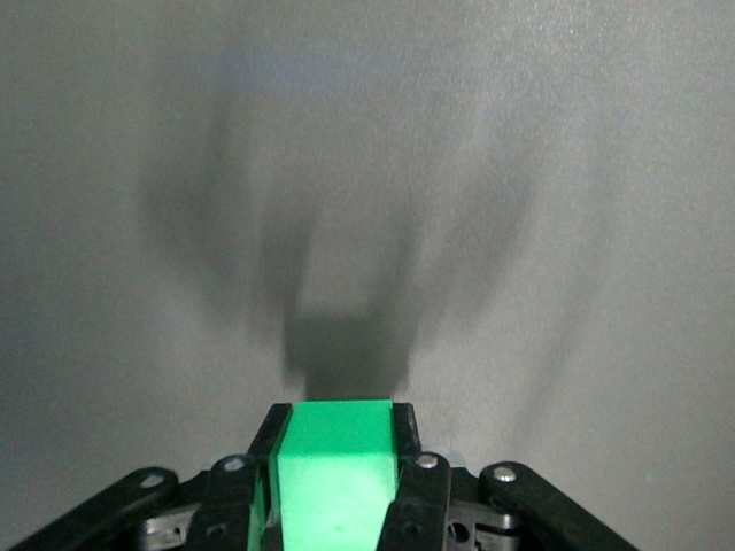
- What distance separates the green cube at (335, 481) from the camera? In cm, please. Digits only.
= 11.8
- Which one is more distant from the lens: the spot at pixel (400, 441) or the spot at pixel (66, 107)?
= spot at pixel (66, 107)
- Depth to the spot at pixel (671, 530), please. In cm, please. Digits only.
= 18.2
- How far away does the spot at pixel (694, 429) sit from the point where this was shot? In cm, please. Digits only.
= 17.0
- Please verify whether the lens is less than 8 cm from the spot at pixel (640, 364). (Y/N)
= N.
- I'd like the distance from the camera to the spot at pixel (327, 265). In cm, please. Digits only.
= 16.4
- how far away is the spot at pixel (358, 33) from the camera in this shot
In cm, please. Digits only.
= 14.3
